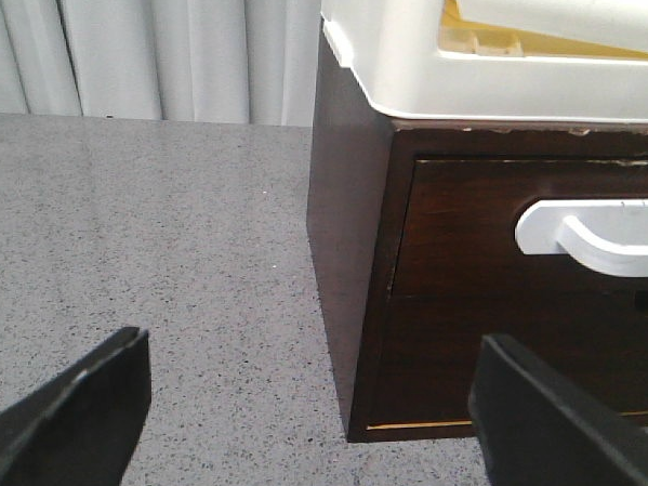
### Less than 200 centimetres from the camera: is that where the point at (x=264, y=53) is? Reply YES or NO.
YES

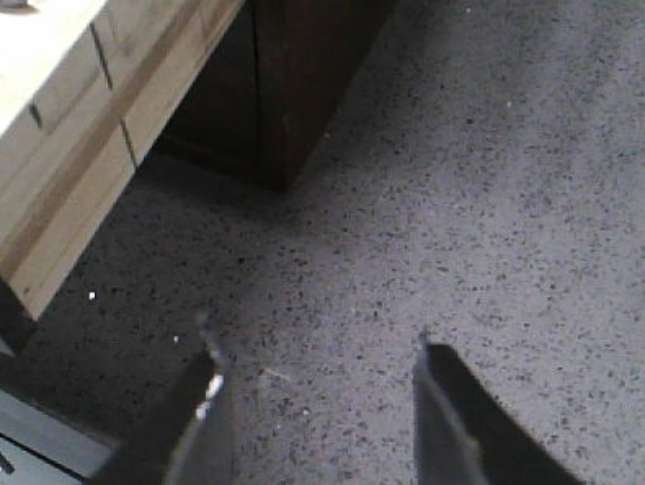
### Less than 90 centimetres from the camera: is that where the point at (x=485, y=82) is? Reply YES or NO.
YES

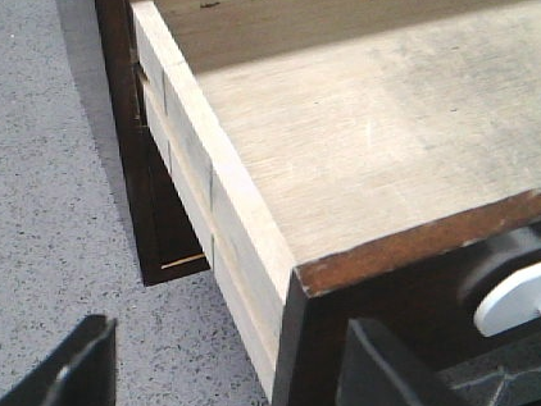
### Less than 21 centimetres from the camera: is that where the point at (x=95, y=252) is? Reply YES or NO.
NO

